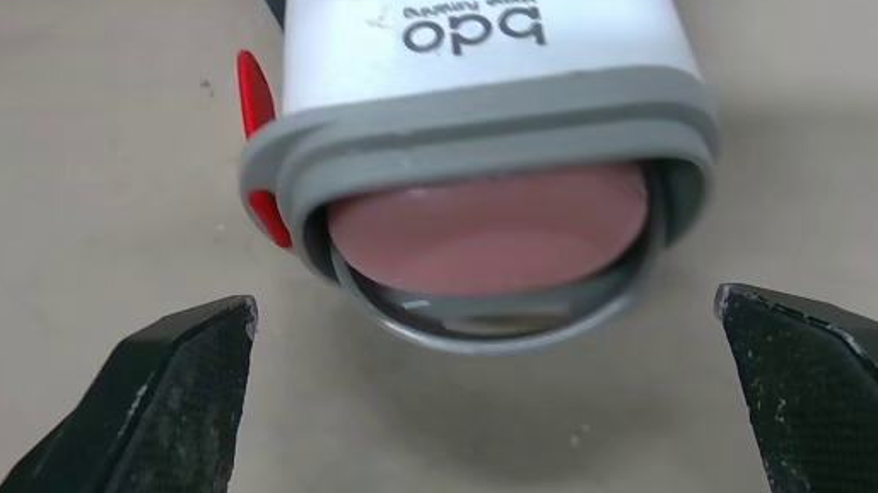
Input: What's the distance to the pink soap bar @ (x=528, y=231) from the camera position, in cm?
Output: 10
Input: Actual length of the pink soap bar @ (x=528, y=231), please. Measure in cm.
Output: 4
